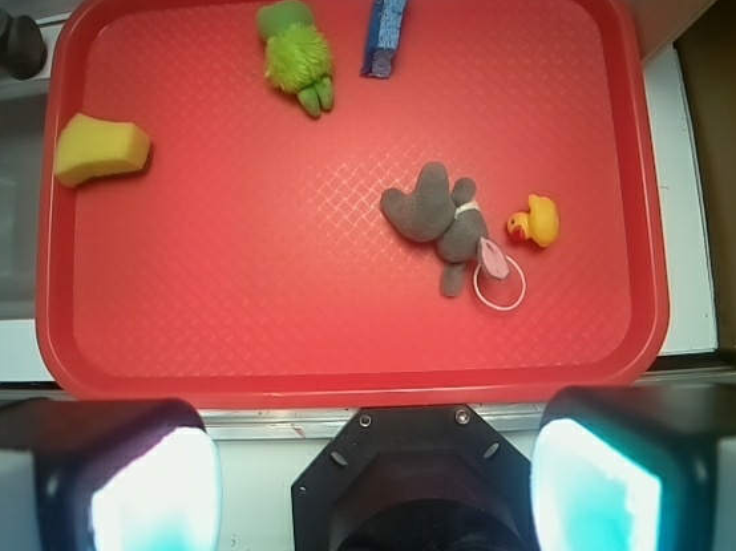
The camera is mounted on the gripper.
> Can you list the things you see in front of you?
I see a red tray holding a yellow sponge, a green fuzzy toy, a blue rectangular item, a grey plush toy with a white loop, and a small yellow rubber duck.
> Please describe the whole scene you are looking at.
I am looking down at a red tray with rounded corners and a textured surface, with a few small toys and other items spread across it. The tray rests on a light-coloured surface, and parts of my gripper are visible along the bottom of the view.
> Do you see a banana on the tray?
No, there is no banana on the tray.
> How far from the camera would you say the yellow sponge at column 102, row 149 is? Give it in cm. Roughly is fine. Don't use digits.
Twenty-eight centimetres
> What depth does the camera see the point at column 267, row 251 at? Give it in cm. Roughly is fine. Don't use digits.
Thirty centimetres
